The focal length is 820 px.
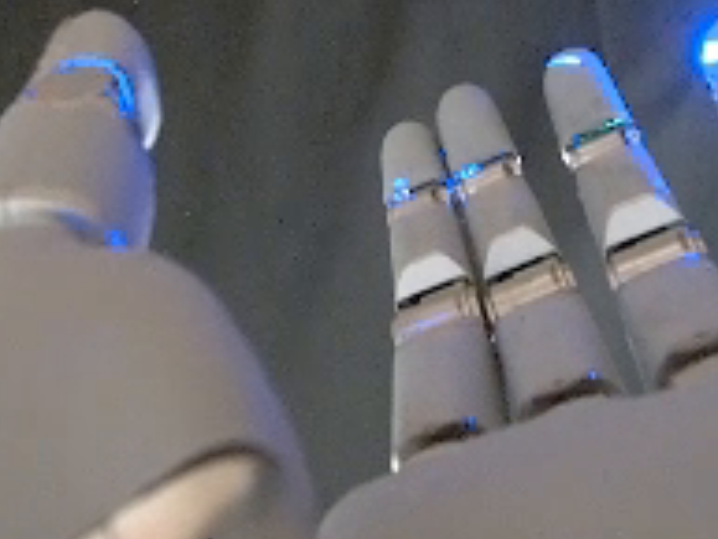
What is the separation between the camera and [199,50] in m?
0.606

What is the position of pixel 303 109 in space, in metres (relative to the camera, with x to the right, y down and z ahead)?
(-0.037, -0.103, 0.564)

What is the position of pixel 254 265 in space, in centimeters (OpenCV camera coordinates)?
(-7.6, -0.4, 61.4)

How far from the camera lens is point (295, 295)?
1.964 feet

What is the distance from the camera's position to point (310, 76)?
55.6 cm

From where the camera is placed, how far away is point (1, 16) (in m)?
0.733

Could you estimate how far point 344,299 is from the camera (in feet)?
1.886

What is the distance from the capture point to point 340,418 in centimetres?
59.7

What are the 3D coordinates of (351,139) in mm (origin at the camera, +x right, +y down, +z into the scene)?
(-4, -81, 546)

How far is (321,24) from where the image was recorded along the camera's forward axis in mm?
541

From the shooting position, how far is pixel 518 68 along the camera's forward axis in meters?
0.472

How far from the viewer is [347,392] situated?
589mm
